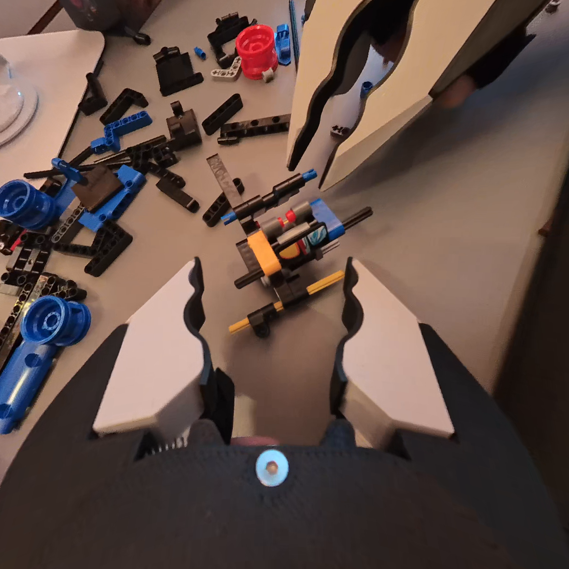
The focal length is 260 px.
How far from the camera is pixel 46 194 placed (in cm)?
19.6

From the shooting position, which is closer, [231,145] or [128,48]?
[231,145]

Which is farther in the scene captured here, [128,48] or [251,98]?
[128,48]

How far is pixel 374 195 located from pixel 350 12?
8.9 cm

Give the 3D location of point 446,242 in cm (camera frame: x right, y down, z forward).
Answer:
(9.5, -2.5, 16.0)

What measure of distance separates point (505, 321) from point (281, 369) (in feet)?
0.401

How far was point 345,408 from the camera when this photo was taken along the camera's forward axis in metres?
0.072

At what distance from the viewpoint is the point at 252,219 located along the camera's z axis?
5.56 inches

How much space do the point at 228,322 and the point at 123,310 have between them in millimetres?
75

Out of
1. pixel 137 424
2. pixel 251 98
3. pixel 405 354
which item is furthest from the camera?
pixel 251 98

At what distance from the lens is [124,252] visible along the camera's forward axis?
0.612 feet

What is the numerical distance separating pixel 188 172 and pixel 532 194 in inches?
8.94

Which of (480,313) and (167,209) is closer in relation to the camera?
(480,313)

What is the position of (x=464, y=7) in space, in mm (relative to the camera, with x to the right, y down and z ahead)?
(66, -102, 101)

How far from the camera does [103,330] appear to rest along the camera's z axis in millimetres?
170

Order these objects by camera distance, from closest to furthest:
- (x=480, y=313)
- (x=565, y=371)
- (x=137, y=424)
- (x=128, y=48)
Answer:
1. (x=137, y=424)
2. (x=565, y=371)
3. (x=480, y=313)
4. (x=128, y=48)

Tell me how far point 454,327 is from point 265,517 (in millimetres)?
141

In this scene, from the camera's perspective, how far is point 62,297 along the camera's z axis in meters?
0.176

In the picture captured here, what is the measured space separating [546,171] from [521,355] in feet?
0.381

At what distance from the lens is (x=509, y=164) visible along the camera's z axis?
0.556ft

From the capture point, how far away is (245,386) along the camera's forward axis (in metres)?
0.150

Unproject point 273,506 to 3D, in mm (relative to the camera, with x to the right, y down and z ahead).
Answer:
(-2, 38, 44)

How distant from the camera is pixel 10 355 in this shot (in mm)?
168
